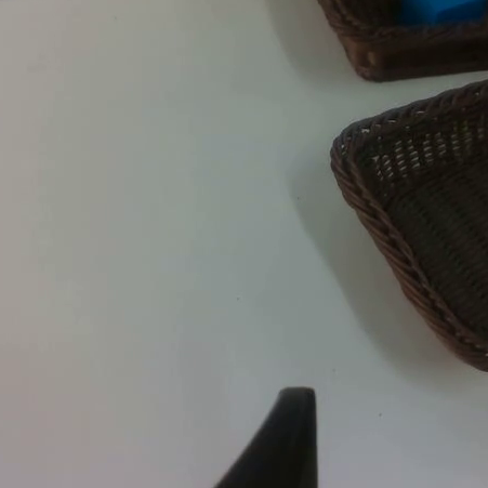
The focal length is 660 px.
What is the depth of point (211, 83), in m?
0.535
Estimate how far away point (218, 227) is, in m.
0.464
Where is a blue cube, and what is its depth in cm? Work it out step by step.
Position in the image: (432, 0)
Edges: (403, 1), (486, 1)
Span in pixels = 486 − 403 = 83 px
True span ≈ 6.6 cm
Distance from the camera = focal length × true span ÷ span in pixels = 660 × 6.6 ÷ 83 = 52.5 cm
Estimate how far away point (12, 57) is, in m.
0.524
